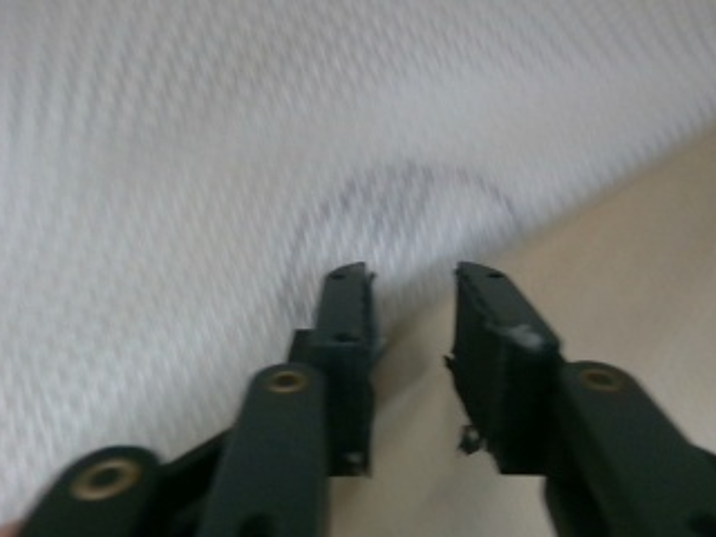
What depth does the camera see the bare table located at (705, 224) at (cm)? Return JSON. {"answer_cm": 13.7}
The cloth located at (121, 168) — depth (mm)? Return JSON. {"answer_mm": 132}
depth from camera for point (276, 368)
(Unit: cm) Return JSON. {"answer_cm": 7.4}
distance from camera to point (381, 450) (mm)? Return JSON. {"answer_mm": 100}
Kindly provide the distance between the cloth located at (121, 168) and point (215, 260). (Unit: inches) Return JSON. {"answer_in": 1.5}
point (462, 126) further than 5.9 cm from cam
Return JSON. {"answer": true}
